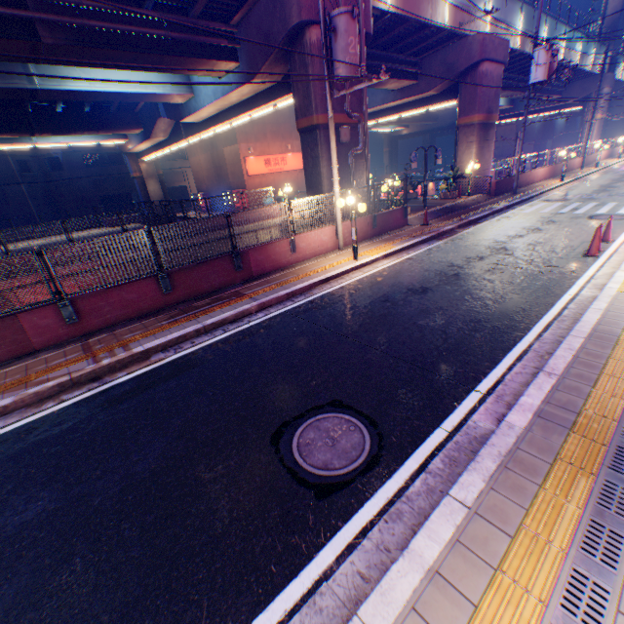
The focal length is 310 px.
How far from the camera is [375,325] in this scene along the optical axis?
7074 millimetres

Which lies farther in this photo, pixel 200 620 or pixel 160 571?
pixel 160 571

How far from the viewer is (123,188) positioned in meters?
43.9

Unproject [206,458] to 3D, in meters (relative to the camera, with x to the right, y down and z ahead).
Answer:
(-1.43, 1.98, 4.20)

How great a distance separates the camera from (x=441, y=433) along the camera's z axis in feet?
13.5

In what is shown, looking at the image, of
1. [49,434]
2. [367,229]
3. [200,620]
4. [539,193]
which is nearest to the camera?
[200,620]

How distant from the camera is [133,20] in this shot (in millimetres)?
11305

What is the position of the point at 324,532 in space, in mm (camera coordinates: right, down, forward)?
(124, 2244, 3170)

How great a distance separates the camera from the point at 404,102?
24.0 m

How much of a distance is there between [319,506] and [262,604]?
3.19 feet

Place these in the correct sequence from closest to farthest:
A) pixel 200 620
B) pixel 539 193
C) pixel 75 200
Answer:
1. pixel 200 620
2. pixel 539 193
3. pixel 75 200

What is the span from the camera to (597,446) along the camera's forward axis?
345cm

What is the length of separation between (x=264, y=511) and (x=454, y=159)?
26.2 metres

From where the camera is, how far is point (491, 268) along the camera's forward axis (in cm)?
948

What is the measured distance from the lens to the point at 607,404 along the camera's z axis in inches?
156

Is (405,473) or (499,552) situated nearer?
(499,552)

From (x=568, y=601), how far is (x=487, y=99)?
2597cm

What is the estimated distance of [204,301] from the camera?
30.2 feet

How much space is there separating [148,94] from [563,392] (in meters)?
21.5

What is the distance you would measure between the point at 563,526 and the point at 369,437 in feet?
6.75

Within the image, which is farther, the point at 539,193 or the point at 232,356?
the point at 539,193

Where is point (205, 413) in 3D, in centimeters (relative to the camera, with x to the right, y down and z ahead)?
(-172, 164, 503)

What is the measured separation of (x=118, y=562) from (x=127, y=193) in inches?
2147
